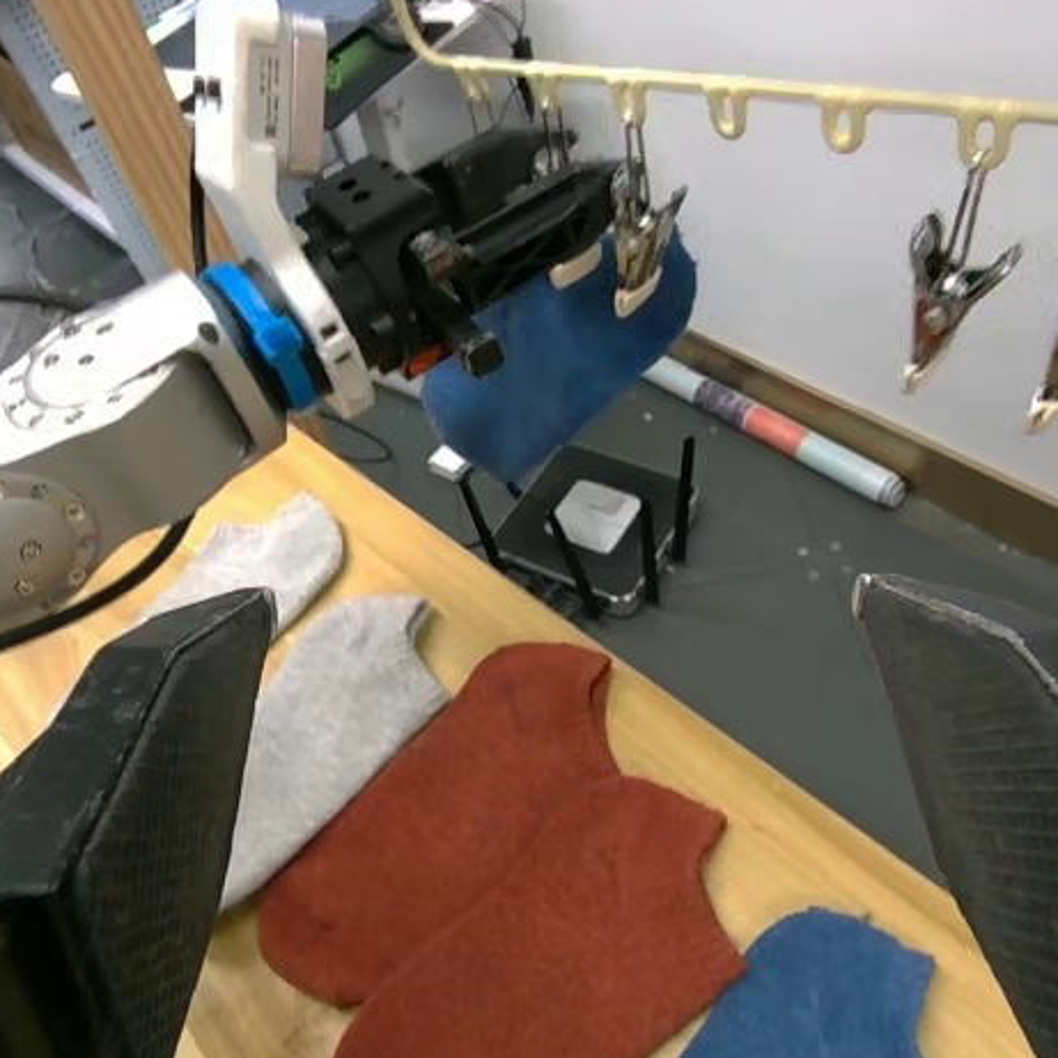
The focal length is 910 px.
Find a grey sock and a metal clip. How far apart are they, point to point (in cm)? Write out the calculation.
Grey sock: pixel (347, 696), depth ≈ 42.7 cm
Metal clip: pixel (944, 290), depth ≈ 22.8 cm
Difference in the image plane ≈ 23.0 cm
Depth difference = 42.7 - 22.8 = 19.9 cm
Distance = √(difference in the image plane² + depth difference²) = √(23.0² + 19.9²) = 30.4 cm
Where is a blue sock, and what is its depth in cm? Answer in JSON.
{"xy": [834, 994], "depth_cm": 31.2}
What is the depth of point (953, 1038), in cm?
30.3
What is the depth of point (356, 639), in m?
0.447
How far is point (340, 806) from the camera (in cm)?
38.7
